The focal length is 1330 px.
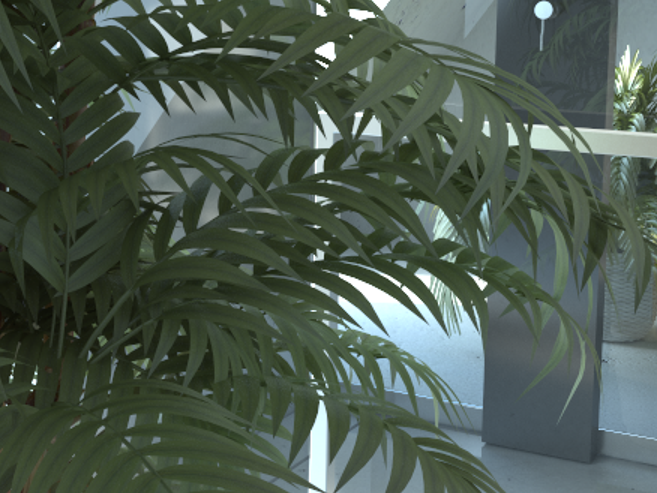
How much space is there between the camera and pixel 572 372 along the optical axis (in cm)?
201

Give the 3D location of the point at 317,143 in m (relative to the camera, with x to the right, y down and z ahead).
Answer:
(-0.02, -0.15, 1.98)

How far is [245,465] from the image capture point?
2.32 ft

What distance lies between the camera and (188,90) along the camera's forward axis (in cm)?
222

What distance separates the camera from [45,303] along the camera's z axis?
3.04ft

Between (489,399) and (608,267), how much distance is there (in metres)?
0.28

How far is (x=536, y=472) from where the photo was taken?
2.06 meters

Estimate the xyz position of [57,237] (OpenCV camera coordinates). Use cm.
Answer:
(-18, -1, 85)

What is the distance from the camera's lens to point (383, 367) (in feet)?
7.05

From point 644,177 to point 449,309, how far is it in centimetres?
37

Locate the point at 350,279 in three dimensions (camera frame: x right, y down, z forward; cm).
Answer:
(3, 5, 215)

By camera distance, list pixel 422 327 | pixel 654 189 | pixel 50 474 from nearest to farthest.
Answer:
pixel 50 474 → pixel 654 189 → pixel 422 327

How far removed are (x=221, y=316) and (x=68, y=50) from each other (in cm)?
21

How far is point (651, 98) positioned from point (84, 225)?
1.20 meters

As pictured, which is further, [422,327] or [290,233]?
[422,327]

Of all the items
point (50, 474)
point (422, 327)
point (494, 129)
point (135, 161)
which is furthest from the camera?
point (422, 327)

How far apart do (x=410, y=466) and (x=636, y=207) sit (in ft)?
3.98

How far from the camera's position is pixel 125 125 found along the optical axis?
904mm

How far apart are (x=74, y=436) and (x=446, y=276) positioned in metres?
0.28

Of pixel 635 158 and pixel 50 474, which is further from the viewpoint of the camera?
pixel 635 158

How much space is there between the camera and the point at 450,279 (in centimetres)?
90

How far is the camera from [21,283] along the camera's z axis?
794mm

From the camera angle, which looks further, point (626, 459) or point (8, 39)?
point (626, 459)
